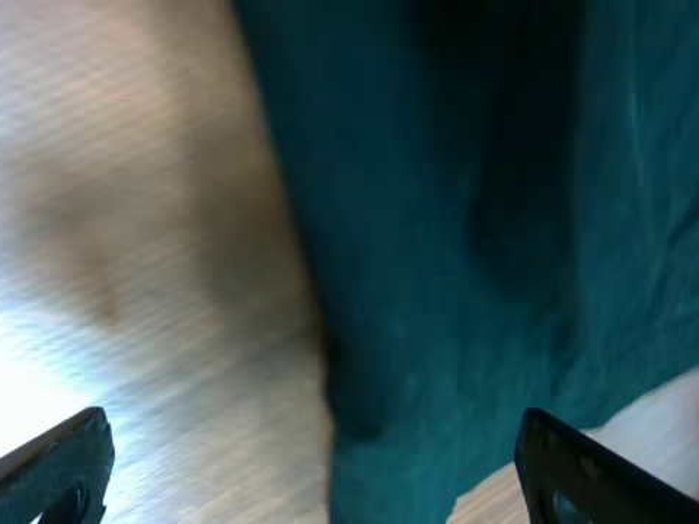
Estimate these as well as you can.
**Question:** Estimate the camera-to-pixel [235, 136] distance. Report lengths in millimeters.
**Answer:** Relative to the camera, pixel [235, 136] sits at a depth of 98 mm.

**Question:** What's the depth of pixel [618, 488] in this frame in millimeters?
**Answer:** The depth of pixel [618, 488] is 67 mm.

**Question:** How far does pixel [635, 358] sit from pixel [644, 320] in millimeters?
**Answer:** Pixel [644, 320] and pixel [635, 358] are 21 mm apart.

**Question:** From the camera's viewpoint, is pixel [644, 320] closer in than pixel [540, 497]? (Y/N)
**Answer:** N.

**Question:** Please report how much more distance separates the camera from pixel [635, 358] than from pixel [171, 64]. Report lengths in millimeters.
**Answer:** The front-to-back separation from pixel [171, 64] back to pixel [635, 358] is 136 mm.

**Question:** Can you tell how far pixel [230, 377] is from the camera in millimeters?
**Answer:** The estimated depth of pixel [230, 377] from the camera is 125 mm.

